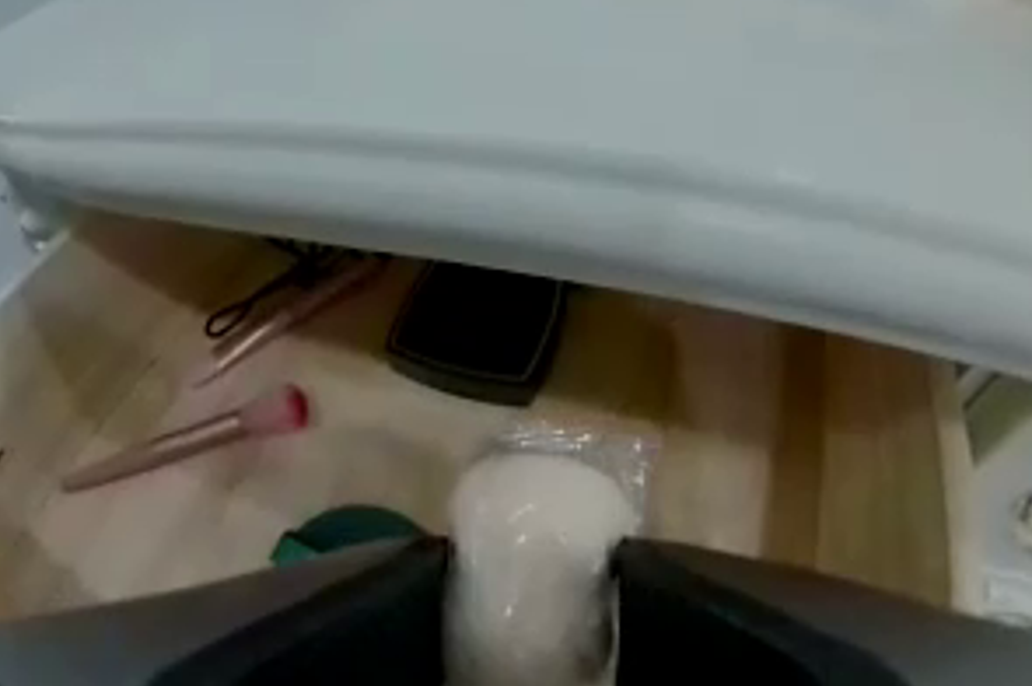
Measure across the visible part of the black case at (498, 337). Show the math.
Physical size ≈ 7.1 cm
Edges: (397, 317), (558, 349)
Size in the image = √((558 − 397)² + (349 − 317)²) = 164 px
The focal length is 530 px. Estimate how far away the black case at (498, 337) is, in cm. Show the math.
Depth = focal length × physical size / size in the image = 530 × 7.1 / 164 = 22.9 cm
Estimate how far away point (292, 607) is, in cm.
6.5
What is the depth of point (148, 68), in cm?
13.7
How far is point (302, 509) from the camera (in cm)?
17.9
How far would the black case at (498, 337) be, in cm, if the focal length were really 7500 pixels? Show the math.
Depth = focal length × physical size / size in the image = 7500 × 7.1 / 164 = 324.7 cm
